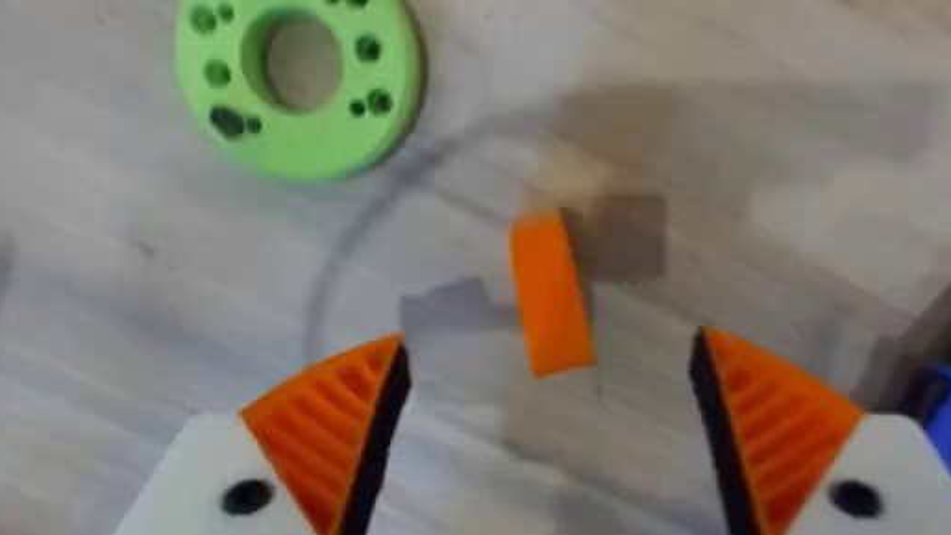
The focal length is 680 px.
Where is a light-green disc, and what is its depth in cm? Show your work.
Pixel: (315, 145)
Opposite edges: (182, 89), (420, 89)
Size in the image = 420 - 182 = 238 px
Physical size ≈ 8.9 cm
Distance from the camera = focal length × physical size / size in the image = 680 × 8.9 / 238 = 25.4 cm
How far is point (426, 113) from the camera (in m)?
0.272
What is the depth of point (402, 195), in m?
0.280
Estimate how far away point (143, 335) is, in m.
0.297
